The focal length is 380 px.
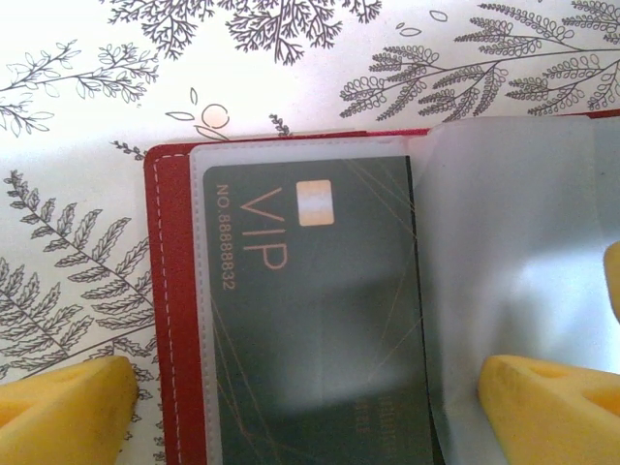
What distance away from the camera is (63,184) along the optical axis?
3.96 inches

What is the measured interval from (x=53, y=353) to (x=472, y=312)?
106mm

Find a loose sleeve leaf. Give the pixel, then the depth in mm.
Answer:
[513, 242], 93 mm

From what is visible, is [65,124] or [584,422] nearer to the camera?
[584,422]

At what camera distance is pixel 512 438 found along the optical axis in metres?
0.08

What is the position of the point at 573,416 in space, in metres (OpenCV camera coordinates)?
(0.046, 0.032, 0.066)

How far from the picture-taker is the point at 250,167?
93 mm

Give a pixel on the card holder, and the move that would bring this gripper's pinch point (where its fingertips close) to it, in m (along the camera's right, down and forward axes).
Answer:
[174,320], offset (-0.036, -0.013, -0.002)

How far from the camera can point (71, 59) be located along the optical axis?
0.10m

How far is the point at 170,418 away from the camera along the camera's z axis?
9.3cm

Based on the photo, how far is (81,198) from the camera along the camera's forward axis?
100mm

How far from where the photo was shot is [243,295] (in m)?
0.09

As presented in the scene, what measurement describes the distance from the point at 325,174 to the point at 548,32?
0.08 m

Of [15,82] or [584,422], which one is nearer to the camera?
[584,422]

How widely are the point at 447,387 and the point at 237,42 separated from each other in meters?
0.11

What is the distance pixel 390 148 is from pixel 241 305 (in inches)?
2.11

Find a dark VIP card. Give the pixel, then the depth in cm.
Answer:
(310, 329), 9.1 cm

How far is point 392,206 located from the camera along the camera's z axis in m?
0.09

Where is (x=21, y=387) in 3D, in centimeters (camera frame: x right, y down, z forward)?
(-5.6, 2.9, 7.1)

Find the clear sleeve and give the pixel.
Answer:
(207, 165)

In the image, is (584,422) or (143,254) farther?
(143,254)
